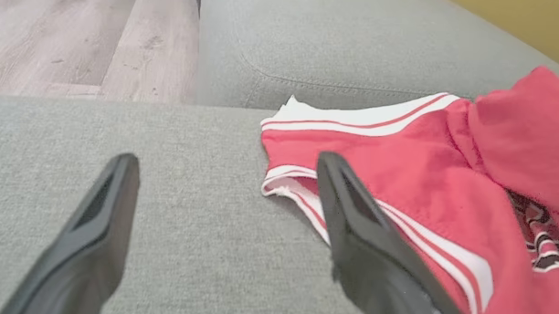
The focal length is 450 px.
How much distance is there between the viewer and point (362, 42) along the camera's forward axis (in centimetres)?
62.0

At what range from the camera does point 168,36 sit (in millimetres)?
1531

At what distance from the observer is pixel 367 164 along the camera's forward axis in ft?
0.961

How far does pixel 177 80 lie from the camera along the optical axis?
1245 millimetres

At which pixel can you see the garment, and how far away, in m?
(553, 165), 0.246 m

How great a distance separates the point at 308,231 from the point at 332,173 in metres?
0.139

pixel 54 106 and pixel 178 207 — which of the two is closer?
pixel 178 207

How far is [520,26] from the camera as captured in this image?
0.926 metres

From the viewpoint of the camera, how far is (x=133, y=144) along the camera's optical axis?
0.938 ft

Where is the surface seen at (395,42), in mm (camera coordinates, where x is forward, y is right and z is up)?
(638, 160, 161)

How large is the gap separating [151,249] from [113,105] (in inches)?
6.77

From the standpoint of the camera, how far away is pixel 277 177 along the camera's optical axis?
0.852 ft

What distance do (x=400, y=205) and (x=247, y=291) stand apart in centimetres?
10.8

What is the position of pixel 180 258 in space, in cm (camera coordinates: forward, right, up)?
(20.5, -4.6, -4.7)

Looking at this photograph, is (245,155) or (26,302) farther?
(245,155)

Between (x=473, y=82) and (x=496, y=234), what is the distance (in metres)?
0.422

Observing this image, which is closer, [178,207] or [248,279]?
[248,279]

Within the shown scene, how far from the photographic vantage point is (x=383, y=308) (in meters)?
0.079
